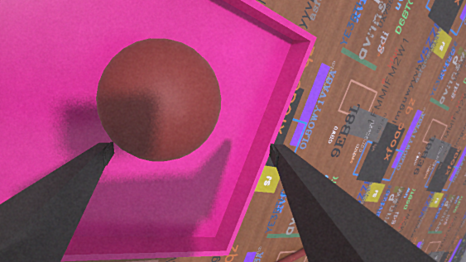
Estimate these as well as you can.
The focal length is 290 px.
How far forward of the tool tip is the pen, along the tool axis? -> 3.8 in
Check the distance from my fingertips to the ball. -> 1.8 in
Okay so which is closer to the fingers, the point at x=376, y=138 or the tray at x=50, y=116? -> The tray
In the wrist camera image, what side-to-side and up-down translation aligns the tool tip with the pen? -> Right: 3.9 in / down: 7.3 in
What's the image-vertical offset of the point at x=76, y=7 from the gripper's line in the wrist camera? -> Up: 2.9 in
